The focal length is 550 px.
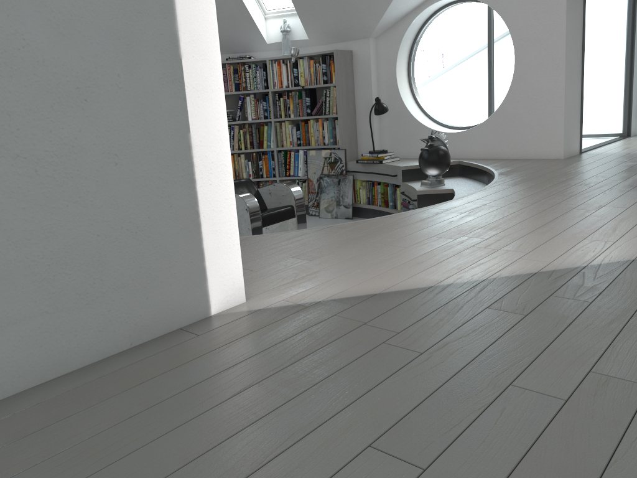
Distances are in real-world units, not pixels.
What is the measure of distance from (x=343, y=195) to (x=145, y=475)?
5.89 m

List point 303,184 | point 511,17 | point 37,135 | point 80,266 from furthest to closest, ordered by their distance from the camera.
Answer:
1. point 303,184
2. point 511,17
3. point 80,266
4. point 37,135

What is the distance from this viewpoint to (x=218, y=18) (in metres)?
6.74

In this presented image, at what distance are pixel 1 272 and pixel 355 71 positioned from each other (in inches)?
237

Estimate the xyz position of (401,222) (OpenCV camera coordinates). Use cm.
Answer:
(48, 0, 320)

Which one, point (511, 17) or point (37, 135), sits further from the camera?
point (511, 17)

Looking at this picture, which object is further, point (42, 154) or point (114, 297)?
point (114, 297)

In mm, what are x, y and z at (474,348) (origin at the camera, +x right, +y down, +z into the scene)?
(432, 350, 1527)

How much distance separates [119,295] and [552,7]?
5268 mm

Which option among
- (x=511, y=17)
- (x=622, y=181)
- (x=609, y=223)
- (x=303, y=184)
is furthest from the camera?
(x=303, y=184)

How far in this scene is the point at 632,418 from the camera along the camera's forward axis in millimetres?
1164

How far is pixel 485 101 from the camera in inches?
988

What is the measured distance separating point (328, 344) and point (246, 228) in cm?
354

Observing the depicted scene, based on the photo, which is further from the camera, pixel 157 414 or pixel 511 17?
pixel 511 17

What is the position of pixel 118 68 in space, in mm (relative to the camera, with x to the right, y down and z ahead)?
(-580, -445, 1599)

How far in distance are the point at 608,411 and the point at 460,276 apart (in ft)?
3.27

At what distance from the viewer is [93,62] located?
1.54 metres

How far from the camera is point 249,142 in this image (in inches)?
289

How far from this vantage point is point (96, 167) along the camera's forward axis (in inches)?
62.0

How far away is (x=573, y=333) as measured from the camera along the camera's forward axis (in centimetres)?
158

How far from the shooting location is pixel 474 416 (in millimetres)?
1205

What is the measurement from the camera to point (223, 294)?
1.96 metres

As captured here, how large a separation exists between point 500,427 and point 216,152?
1231 mm
